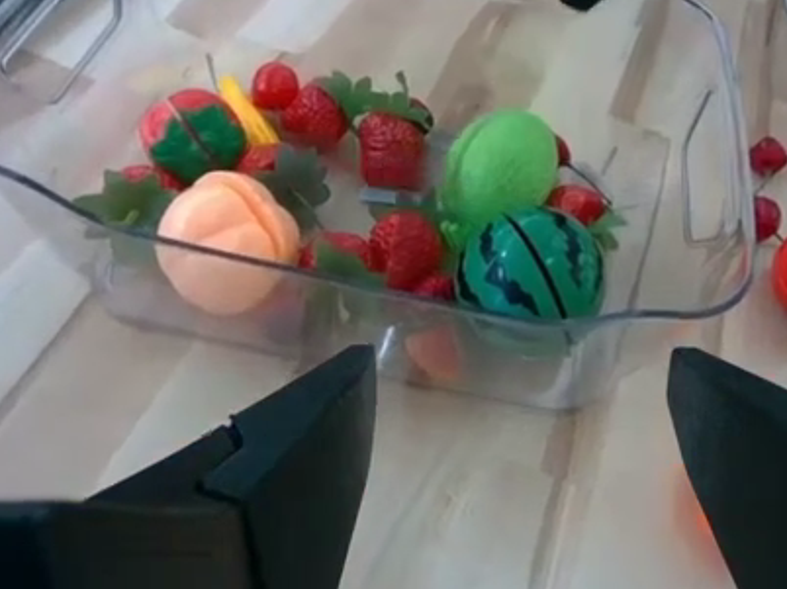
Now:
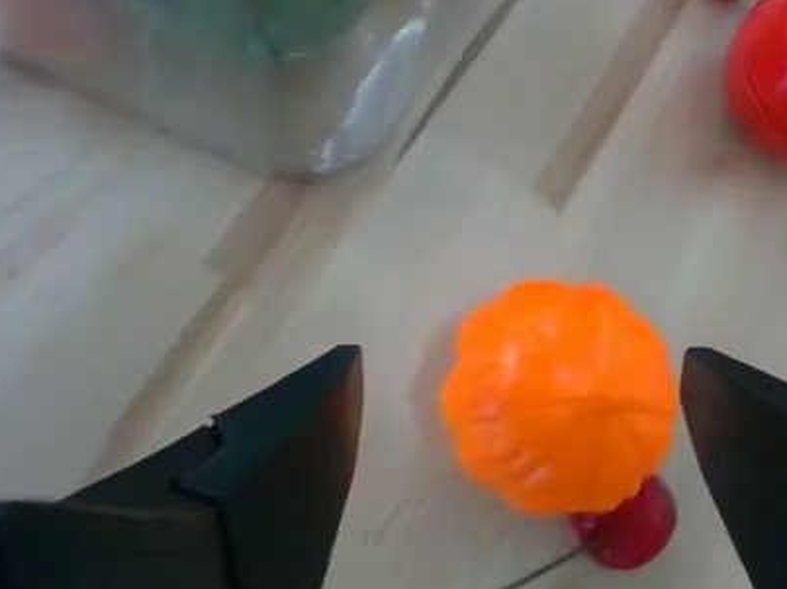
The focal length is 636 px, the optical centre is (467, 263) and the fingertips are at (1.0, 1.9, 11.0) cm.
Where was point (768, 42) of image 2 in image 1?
out of view
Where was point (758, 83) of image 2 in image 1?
out of view
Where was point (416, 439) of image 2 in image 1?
[689, 556]
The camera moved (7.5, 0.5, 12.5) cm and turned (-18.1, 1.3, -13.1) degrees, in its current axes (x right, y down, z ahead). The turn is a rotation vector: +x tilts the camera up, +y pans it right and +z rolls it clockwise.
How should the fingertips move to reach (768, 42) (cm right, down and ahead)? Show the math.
Match in image 1: out of view, so can't triangulate
Depth by eye ≈ 17.1 cm
Right of the camera = (x - centre x) × depth / focal length = (768 - 467) × 17.1 / 636 = 8.1 cm
Down from the camera = (y - centre y) × depth / focal length = (42 - 263) × 17.1 / 636 = -5.9 cm
From the fingertips = (right, down, depth) - fingertips = (8.1, -5.9, 17.1) - (1.0, 1.9, 11.0) = (7.1, -7.8, 6.1) cm
Between the fingers? no
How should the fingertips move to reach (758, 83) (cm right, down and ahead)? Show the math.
Match in image 1: out of view, so can't triangulate
Depth by eye ≈ 17.5 cm
Right of the camera = (x - centre x) × depth / focal length = (758 - 467) × 17.5 / 636 = 8.0 cm
Down from the camera = (y - centre y) × depth / focal length = (83 - 263) × 17.5 / 636 = -5.0 cm
From the fingertips = (right, down, depth) - fingertips = (8.0, -5.0, 17.5) - (1.0, 1.9, 11.0) = (7.0, -6.9, 6.5) cm
Between the fingers? no
